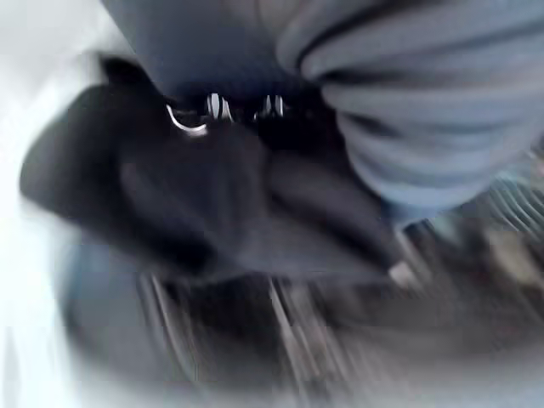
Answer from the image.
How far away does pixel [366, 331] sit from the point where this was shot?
0.145 meters.
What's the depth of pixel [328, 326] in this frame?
0.144 meters.
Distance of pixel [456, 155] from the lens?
0.060 meters.
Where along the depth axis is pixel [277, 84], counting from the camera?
0.070 meters.
